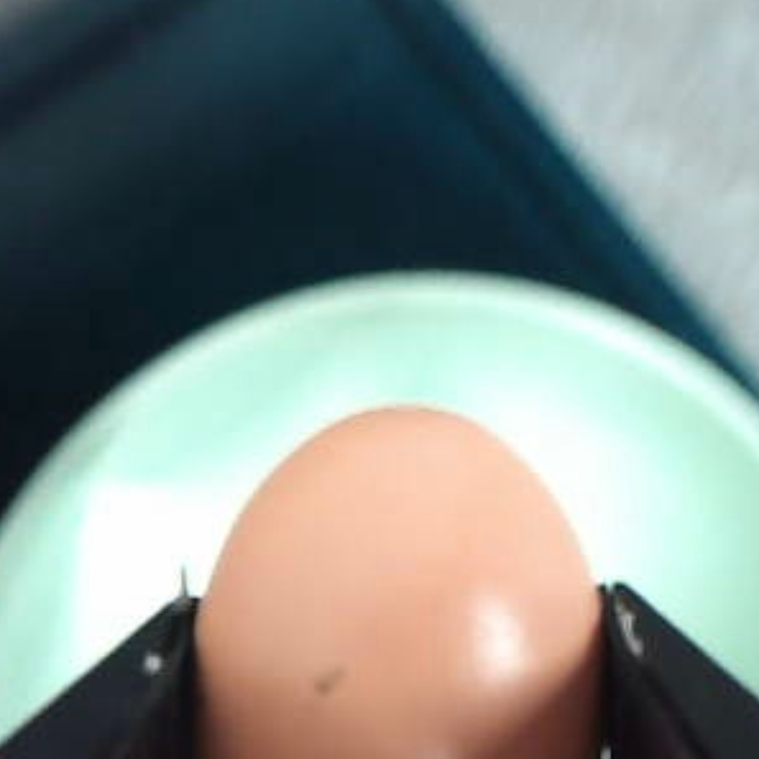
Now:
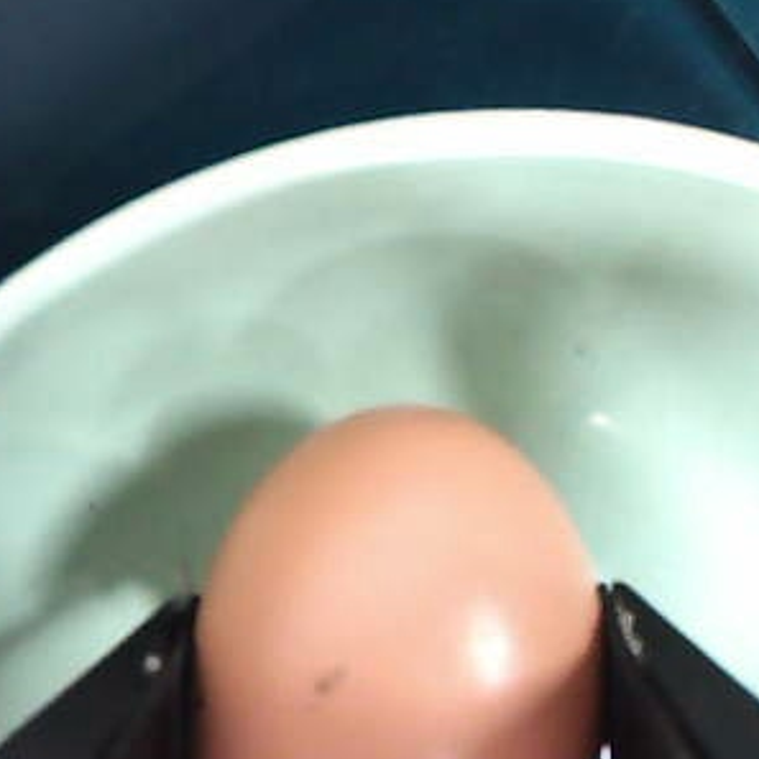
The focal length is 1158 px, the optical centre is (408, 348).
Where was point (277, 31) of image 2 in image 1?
[284, 230]
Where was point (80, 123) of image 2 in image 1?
[153, 288]
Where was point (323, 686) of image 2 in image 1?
moved
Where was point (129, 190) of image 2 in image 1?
[184, 331]
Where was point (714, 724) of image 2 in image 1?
on the gripper
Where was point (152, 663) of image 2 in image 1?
on the gripper
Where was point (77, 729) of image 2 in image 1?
on the gripper
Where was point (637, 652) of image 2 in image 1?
on the gripper
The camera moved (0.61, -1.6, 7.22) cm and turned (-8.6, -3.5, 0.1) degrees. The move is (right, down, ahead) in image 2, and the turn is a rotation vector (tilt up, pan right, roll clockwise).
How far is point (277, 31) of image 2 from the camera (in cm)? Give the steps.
In image 1: (284, 230)
Lens distortion: small
Corrected for the turn = (284, 230) rotated by (8.6, 3.5, -0.1) degrees = (353, 51)
Disparity in x = 353 − 277 = 76 px
Pixels from centre = 353 − 408 = -55 px
Depth = (focal length × move right − pixels from centre × move ahead) / disparity = (1158 × 0.61 − (-55) × 7.22) / 76 = (706.38 − (-397.1)) / 76 = 1103.48 / 76 = 14.5 cm
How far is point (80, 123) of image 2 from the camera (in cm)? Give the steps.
In image 1: (153, 288)
Lens distortion: small
Corrected for the turn = (153, 288) rotated by (8.6, 3.5, -0.1) degrees = (222, 113)
Disparity in x = 222 − 80 = 142 px
Pixels from centre = 222 − 408 = -186 px
Depth = (focal length × move right − pixels from centre × move ahead) / disparity = (1158 × 0.61 − (-186) × 7.22) / 142 = (706.38 − (-1342.92)) / 142 = 2049.3 / 142 = 14.4 cm
